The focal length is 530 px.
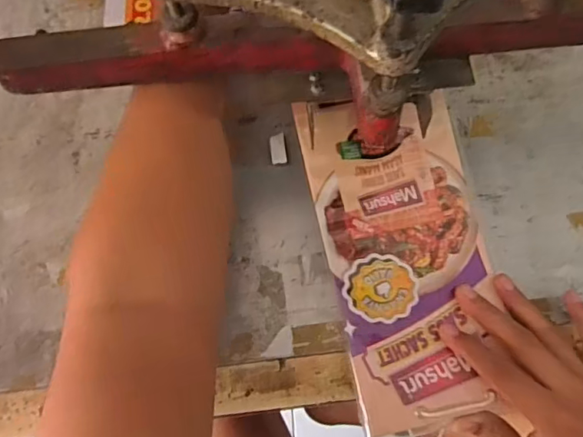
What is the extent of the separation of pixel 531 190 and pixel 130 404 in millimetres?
341

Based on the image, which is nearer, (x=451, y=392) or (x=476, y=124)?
(x=451, y=392)

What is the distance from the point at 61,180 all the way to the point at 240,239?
15.8 cm

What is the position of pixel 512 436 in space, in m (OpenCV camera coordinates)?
(0.155, 0.153, 0.356)

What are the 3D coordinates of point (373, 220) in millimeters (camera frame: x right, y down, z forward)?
(66, 1, 417)

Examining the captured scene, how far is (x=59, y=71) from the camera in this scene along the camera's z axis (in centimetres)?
36.4

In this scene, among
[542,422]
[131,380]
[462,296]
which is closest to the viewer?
[131,380]

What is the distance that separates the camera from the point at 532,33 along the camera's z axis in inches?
13.95

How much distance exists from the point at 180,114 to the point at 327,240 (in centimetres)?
14.3

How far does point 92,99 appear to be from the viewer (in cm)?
48.1

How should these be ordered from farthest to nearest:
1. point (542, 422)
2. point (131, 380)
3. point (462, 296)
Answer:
point (462, 296) → point (542, 422) → point (131, 380)

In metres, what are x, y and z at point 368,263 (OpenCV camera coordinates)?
(0.060, 0.035, 0.408)

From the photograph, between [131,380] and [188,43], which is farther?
[188,43]

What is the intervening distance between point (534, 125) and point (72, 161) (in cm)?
39.3

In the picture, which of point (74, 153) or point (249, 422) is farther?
point (249, 422)

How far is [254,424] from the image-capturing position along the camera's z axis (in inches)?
26.24

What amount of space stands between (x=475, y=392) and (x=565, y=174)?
200 mm

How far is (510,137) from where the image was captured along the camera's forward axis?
44.4cm

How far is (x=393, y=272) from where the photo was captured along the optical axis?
404 mm

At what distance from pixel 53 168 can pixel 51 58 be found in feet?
0.40

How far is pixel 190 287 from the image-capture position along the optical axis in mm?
327

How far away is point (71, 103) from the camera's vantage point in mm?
482

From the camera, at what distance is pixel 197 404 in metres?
0.30
